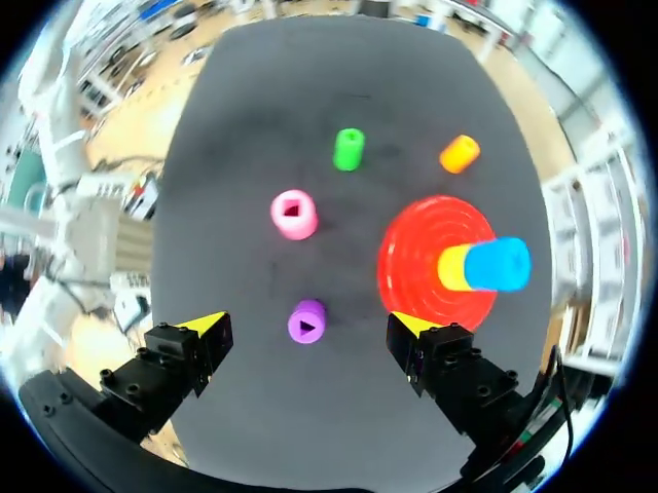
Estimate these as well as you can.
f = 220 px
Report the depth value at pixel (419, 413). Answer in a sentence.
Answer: Pixel (419, 413) sits 0.198 m from the camera.
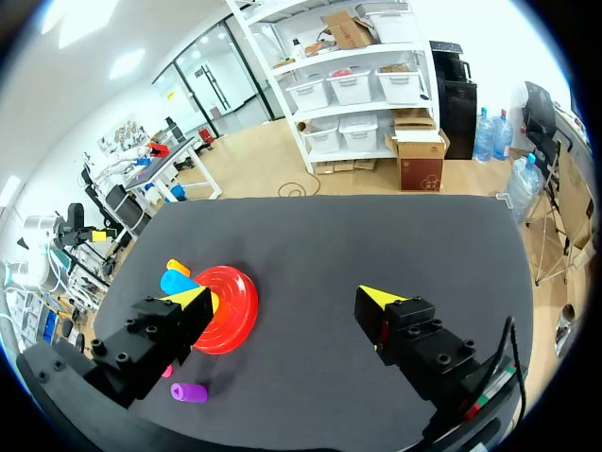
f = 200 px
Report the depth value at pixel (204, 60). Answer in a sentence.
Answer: Pixel (204, 60) sits 2.496 m from the camera.
